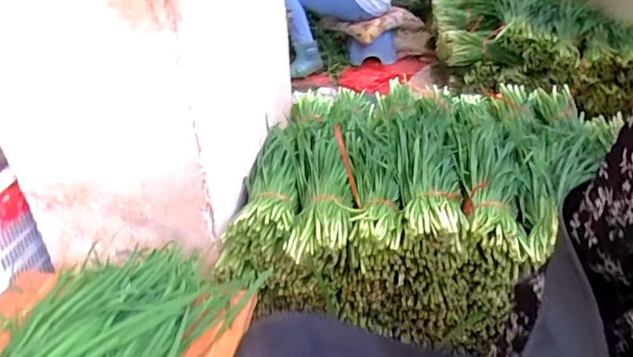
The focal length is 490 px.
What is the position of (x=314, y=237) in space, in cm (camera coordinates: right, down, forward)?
(-0.3, 10.3, 84.6)

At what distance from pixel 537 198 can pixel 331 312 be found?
46.6 centimetres

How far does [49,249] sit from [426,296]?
795 millimetres

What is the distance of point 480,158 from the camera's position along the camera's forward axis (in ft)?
3.42

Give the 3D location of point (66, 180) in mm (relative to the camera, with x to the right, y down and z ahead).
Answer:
(-456, 4, 892)

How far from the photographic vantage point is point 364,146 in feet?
3.53

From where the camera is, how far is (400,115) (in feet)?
4.00

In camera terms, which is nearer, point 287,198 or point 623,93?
point 287,198

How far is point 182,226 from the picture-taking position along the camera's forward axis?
3.083 ft

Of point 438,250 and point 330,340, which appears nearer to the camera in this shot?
point 330,340

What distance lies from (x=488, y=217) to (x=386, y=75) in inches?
54.14

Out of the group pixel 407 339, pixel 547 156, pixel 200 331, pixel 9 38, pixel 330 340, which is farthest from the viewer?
pixel 547 156

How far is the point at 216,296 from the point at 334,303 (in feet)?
0.88

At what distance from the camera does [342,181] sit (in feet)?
3.26

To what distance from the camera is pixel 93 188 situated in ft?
2.92

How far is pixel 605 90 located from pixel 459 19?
2.127ft

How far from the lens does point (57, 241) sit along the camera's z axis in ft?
3.34

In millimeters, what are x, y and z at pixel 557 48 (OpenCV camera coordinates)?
(860, -464, 1746)

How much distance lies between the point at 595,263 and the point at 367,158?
2.512 ft

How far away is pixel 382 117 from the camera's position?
1.20m

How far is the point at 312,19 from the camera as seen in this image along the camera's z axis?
2101mm

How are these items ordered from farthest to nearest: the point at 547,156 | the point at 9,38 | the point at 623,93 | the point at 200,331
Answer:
the point at 623,93, the point at 547,156, the point at 9,38, the point at 200,331
